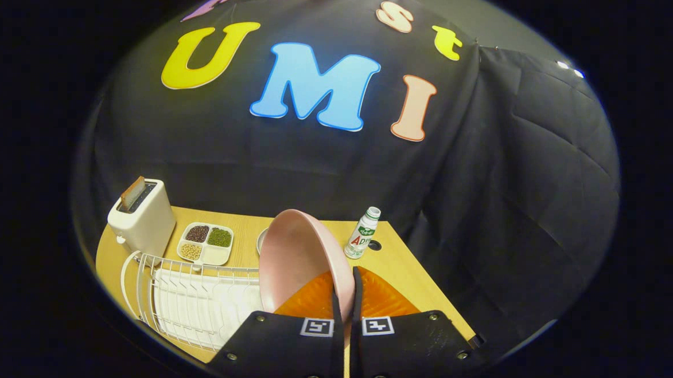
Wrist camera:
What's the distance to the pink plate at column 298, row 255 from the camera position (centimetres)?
21.2
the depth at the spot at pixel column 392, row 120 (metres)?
0.590
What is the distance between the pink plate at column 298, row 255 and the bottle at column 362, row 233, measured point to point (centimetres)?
29.8
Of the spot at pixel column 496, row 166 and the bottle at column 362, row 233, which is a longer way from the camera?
spot at pixel column 496, row 166
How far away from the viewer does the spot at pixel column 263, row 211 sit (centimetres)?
63.4
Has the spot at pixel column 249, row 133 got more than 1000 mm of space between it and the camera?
no
